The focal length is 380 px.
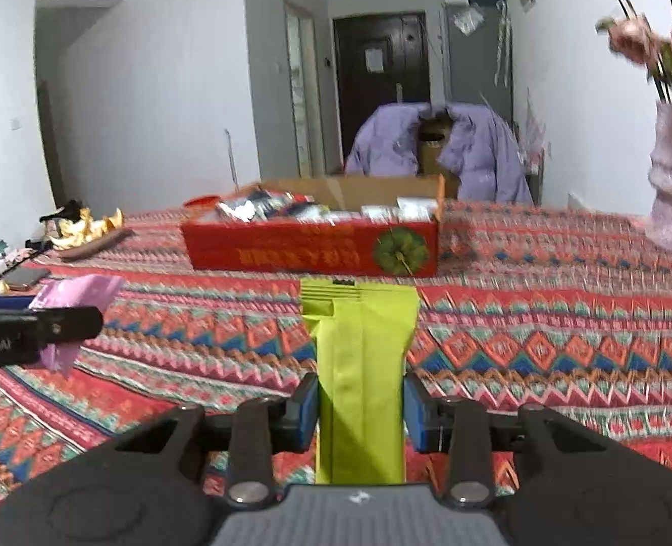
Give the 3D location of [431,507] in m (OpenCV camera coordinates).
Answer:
(0.015, 0.037, 0.050)

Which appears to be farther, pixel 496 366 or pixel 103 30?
pixel 103 30

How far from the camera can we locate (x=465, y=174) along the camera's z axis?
114.1cm

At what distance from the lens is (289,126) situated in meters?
3.383

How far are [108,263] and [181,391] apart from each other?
41.8 cm

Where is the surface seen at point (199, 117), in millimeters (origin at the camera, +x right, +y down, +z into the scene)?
(-1148, -1291, 2795)

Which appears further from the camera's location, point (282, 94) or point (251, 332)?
point (282, 94)

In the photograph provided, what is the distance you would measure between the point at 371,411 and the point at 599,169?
4.223 ft

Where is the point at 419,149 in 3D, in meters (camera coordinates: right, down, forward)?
(0.279, -0.427, 1.218)

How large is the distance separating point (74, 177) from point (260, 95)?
97.70 inches

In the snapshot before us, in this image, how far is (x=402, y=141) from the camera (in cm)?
119.8

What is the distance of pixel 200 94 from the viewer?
269.7 centimetres

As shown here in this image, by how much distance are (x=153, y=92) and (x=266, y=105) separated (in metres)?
1.064

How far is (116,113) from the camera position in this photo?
9.695 feet

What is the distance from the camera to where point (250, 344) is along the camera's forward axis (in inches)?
12.79

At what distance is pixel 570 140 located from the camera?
126.5cm

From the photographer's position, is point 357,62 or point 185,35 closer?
point 185,35

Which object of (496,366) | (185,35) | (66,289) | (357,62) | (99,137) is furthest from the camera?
(357,62)

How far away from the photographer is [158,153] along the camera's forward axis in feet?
9.963

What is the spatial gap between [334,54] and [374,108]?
89.6 cm

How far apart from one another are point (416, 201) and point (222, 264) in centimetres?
30.9

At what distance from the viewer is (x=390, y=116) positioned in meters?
1.236

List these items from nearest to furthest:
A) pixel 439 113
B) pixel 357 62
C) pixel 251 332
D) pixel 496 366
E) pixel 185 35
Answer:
pixel 496 366, pixel 251 332, pixel 439 113, pixel 185 35, pixel 357 62
